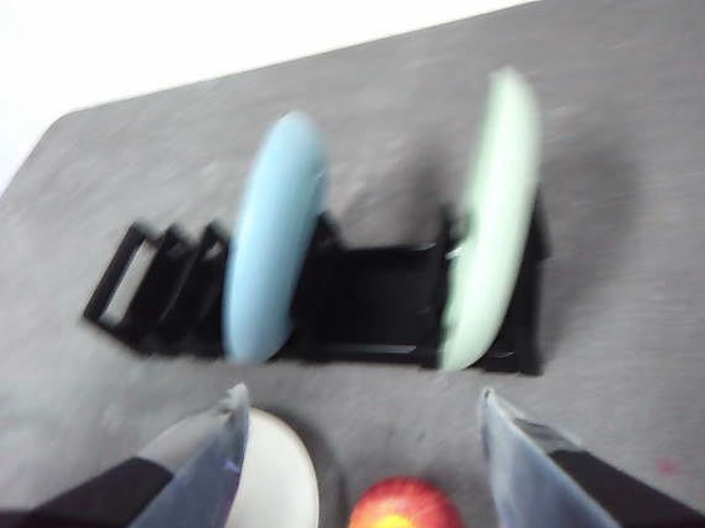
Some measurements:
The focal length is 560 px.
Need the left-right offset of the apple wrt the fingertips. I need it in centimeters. 2.3cm right
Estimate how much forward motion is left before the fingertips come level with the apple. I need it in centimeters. 14.3cm
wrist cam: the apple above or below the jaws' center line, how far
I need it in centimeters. 16.5cm down
